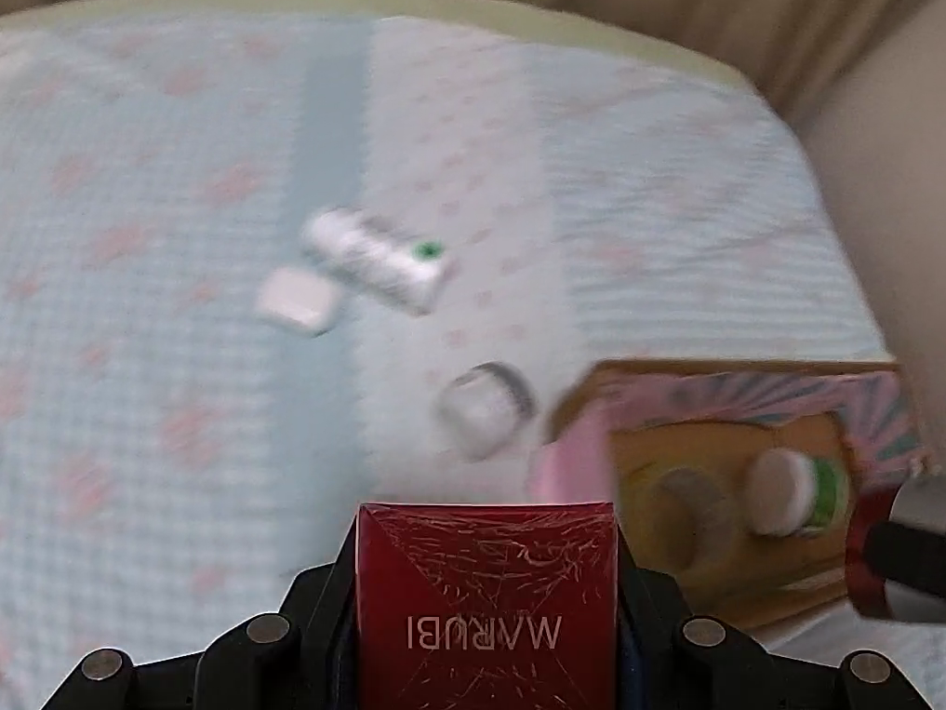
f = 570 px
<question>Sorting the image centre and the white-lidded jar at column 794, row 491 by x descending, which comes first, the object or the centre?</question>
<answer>the object</answer>
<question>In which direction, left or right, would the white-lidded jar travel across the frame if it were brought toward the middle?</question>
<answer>left</answer>
